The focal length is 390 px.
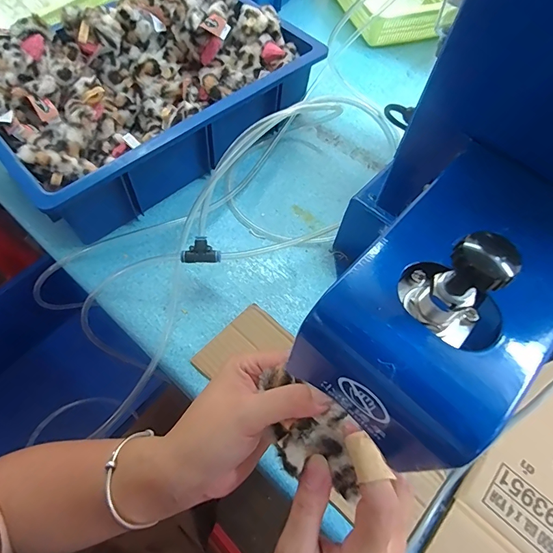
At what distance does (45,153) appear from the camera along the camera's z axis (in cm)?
43.8

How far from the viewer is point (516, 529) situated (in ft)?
1.24

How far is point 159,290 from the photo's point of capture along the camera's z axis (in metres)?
0.49

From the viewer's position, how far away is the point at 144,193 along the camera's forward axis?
0.52m

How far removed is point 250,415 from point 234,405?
0.047ft

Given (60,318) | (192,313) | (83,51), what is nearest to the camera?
(192,313)

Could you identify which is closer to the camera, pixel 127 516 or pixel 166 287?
pixel 127 516

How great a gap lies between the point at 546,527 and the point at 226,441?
0.34 meters

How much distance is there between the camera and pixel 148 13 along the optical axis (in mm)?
548

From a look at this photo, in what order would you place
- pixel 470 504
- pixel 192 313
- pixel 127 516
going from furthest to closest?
pixel 192 313 > pixel 470 504 > pixel 127 516

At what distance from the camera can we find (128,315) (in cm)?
46.7

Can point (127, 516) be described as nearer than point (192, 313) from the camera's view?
Yes

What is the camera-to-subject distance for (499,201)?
0.19m

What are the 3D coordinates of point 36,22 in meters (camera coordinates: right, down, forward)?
(-0.325, -0.343, 0.503)

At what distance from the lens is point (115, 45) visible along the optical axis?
536 mm

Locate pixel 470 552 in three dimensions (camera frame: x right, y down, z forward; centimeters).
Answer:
(17.3, 24.8, 36.7)

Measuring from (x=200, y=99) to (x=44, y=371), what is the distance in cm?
107.2

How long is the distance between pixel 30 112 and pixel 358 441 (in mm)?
538

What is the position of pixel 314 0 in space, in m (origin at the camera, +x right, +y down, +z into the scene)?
(0.082, -0.605, 0.853)

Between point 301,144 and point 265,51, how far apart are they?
0.14m

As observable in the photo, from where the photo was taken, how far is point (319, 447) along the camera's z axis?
0.25 meters

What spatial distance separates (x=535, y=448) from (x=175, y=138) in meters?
0.52

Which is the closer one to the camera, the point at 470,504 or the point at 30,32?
the point at 470,504
